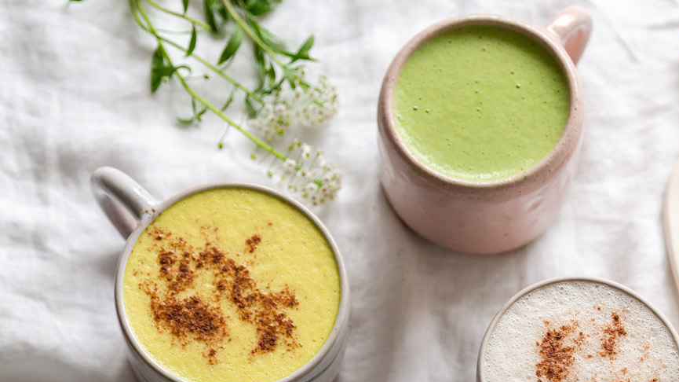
gripper opening for the pink ceramic mug at pixel (495,197) - 3.6 inches
viewer distance to the pink ceramic mug at pixel (495,197) - 22.0 inches
